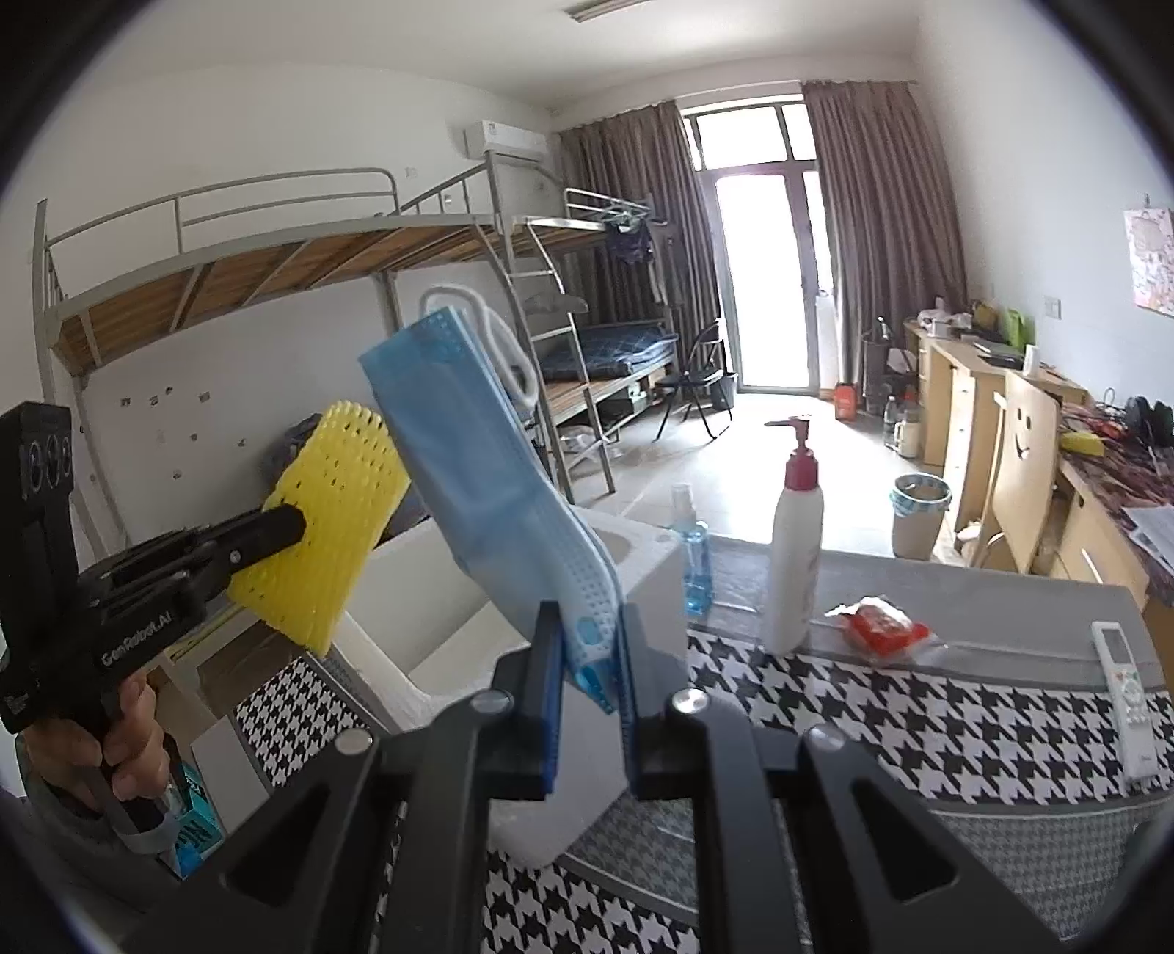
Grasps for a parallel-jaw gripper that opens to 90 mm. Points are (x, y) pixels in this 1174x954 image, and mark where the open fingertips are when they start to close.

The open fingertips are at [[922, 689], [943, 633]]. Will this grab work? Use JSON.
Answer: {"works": false, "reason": "slips"}

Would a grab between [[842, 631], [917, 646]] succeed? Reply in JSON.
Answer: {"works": false, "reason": "finger_hits_object"}

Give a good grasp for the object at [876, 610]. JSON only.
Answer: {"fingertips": [[840, 605], [886, 669]]}

